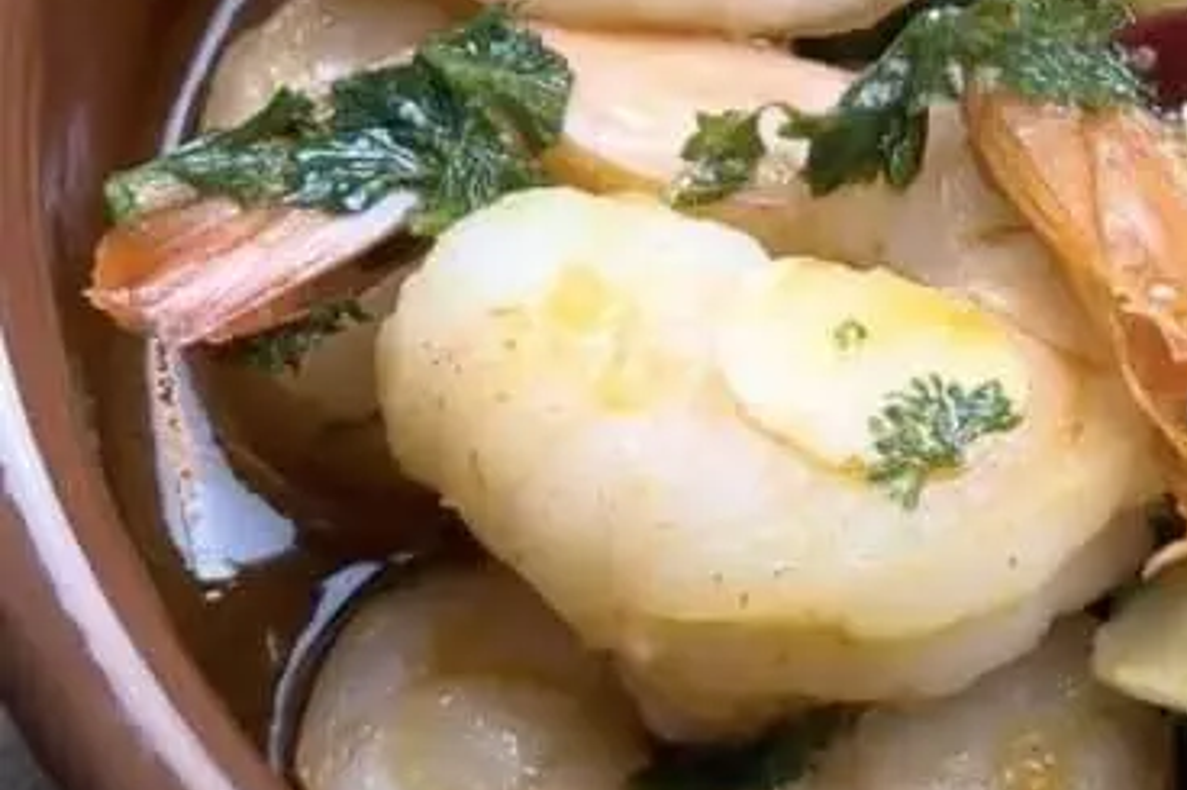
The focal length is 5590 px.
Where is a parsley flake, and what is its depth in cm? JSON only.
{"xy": [382, 133], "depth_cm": 29.4}
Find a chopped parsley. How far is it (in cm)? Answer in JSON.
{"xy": [940, 72], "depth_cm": 29.0}
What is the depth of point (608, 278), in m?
0.278
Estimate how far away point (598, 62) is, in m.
0.298
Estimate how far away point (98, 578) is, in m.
0.278
